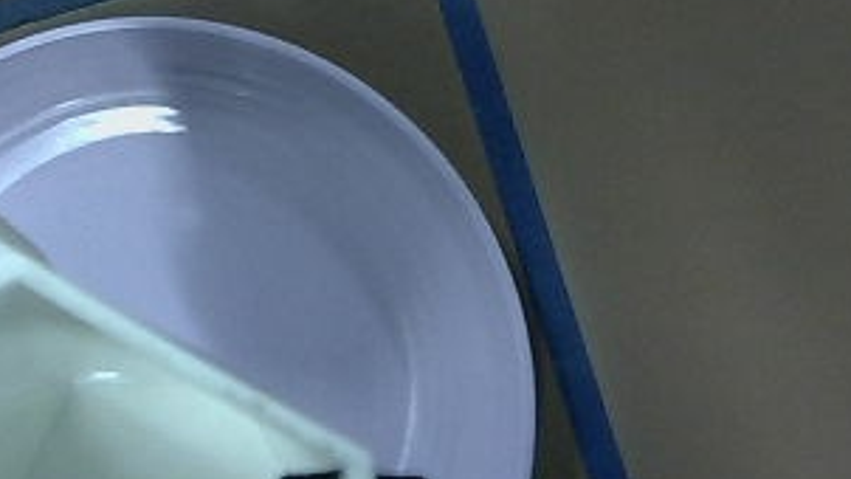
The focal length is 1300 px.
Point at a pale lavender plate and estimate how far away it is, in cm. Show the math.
Pixel: (198, 167)
Opposite edges: (38, 34), (533, 439)
Size in the image = √((533 − 38)² + (439 − 34)²) = 640 px
True size ≈ 16.5 cm
Depth = focal length × true size ÷ size in the image = 1300 × 16.5 ÷ 640 = 33.5 cm
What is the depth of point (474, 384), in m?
0.339
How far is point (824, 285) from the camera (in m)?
0.352
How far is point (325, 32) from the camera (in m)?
0.363
